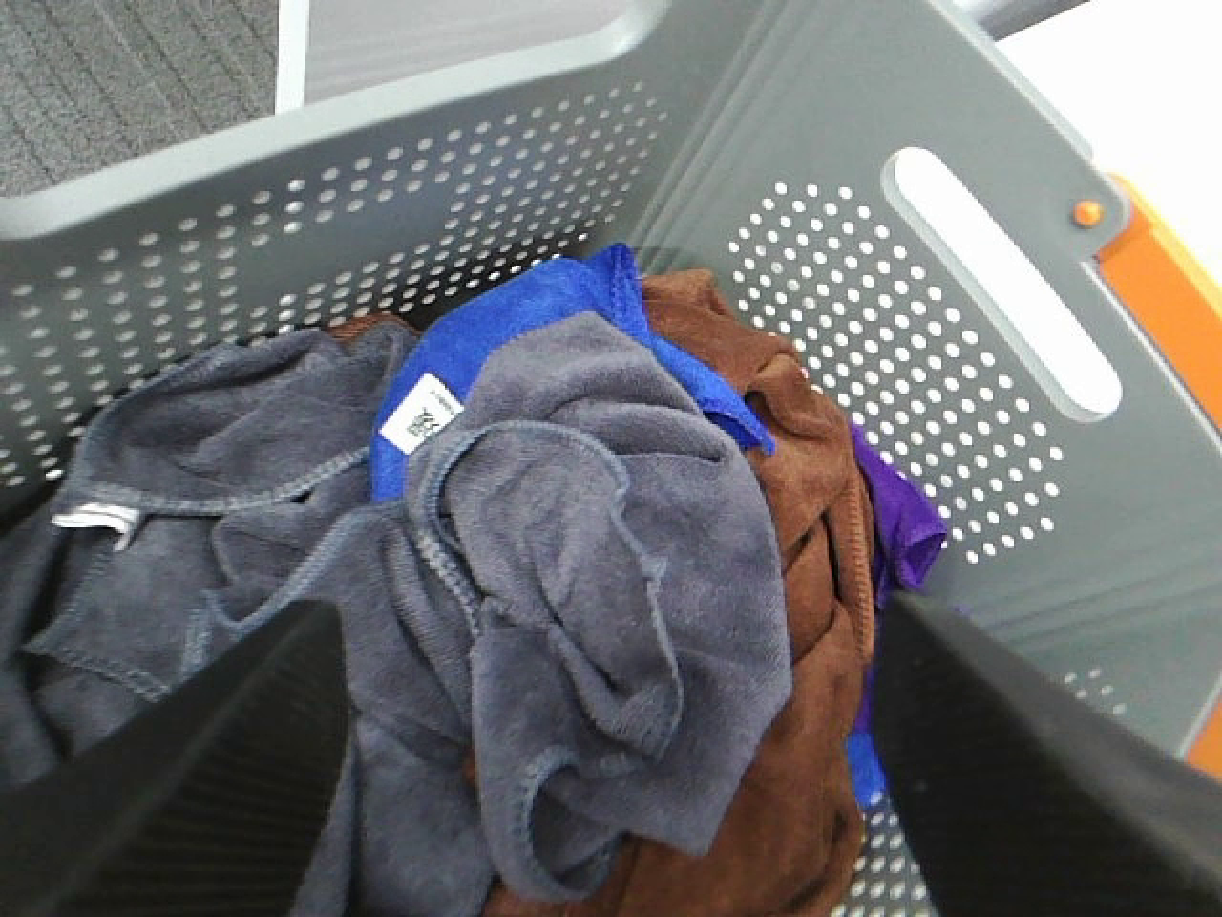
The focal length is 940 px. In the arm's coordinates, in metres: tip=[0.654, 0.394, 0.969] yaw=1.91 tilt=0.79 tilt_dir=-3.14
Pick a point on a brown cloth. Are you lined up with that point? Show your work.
Brown cloth: at (787, 845)
Going straight down, the gripper lands at: (409, 730)
Error right in the picture ≈ 0.111 m
Error up in the picture ≈ -0.030 m
Picture right, in the arm's axes = (cos(yaw), sin(yaw)) = (cos(1.91), sin(1.91)) = (-0.333, 0.943)
Picture up, in the arm's axes = (-sin(yaw), cos(yaw)) = (-0.943, -0.333)
Move = error right × picture right + error up × picture up = 0.111 × (-0.333, 0.943) + (-0.030) × (-0.943, -0.333) = (-0.009, 0.115) m
Target = tip + move = (0.654, 0.394) + (-0.009, 0.115) = (0.645, 0.509) m
Distance to move = √((-0.009)² + 0.115²) = 0.115 m
Lined up (within 0.02 m)? 0.115 ≥ 0.02, so no
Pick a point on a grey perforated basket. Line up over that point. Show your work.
Grey perforated basket: at (728, 134)
Going straight down, the gripper lands at: (409, 730)
Error right in the picture ≈ 0.104 m
Error up in the picture ≈ 0.224 m
Picture right, in the arm's axes = (cos(yaw), sin(yaw)) = (cos(1.91), sin(1.91)) = (-0.333, 0.943)
Picture up, in the arm's axes = (-sin(yaw), cos(yaw)) = (-0.943, -0.333)
Move = error right × picture right + error up × picture up = 0.104 × (-0.333, 0.943) + 0.224 × (-0.943, -0.333) = (-0.246, 0.023) m
Target = tip + move = (0.654, 0.394) + (-0.246, 0.023) = (0.408, 0.417) m
Distance to move = √((-0.246)² + 0.023²) = 0.247 m
Already lined up (within 0.02 m)? 0.247 ≥ 0.02, so no
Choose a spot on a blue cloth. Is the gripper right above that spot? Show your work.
Blue cloth: at (600, 285)
Going straight down, the gripper lands at: (409, 730)
Error right in the picture ≈ 0.060 m
Error up in the picture ≈ 0.161 m
Picture right, in the arm's axes = (cos(yaw), sin(yaw)) = (cos(1.91), sin(1.91)) = (-0.333, 0.943)
Picture up, in the arm's axes = (-sin(yaw), cos(yaw)) = (-0.943, -0.333)
Move = error right × picture right + error up × picture up = 0.060 × (-0.333, 0.943) + 0.161 × (-0.943, -0.333) = (-0.172, 0.003) m
Target = tip + move = (0.654, 0.394) + (-0.172, 0.003) = (0.482, 0.397) m
Distance to move = √((-0.172)² + 0.003²) = 0.172 m
Lined up (within 0.02 m)? 0.172 ≥ 0.02, so no
